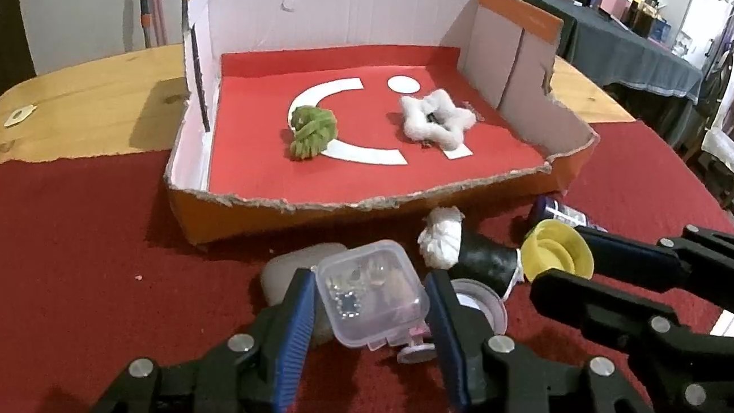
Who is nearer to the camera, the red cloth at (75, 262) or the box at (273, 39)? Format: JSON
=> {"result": "red cloth"}
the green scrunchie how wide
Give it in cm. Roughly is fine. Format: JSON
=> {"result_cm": 3}
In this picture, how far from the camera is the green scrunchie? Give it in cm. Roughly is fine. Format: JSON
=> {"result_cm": 23}
